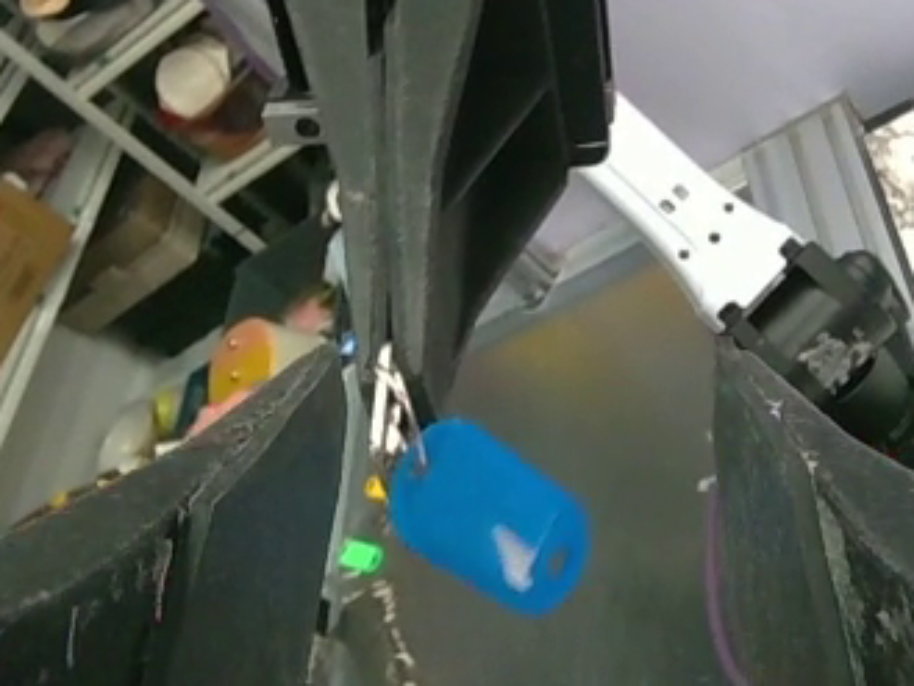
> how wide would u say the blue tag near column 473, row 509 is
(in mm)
21 millimetres.
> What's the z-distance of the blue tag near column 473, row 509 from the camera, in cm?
17.7 centimetres.
